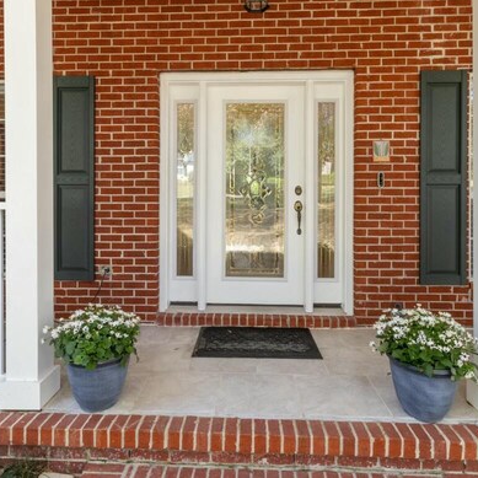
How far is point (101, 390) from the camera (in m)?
2.17
